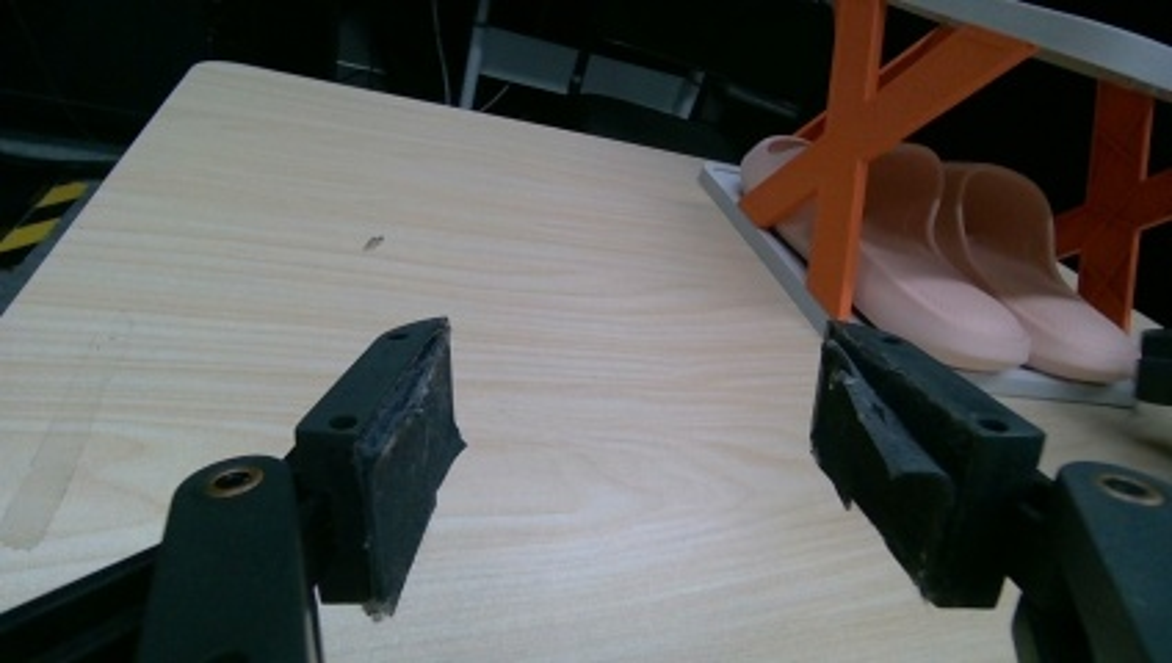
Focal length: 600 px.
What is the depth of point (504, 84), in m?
1.99
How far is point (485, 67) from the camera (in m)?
1.95
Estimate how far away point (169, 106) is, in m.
0.34
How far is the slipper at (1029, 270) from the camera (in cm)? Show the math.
True size ≈ 16.3 cm
Edges: (946, 164), (1115, 379)
Size in the image = sqrt((1115 - 946)^2 + (379 - 164)^2) = 273 px
Depth = focal length * true size / size in the image = 600 * 16.3 / 273 = 35.8 cm
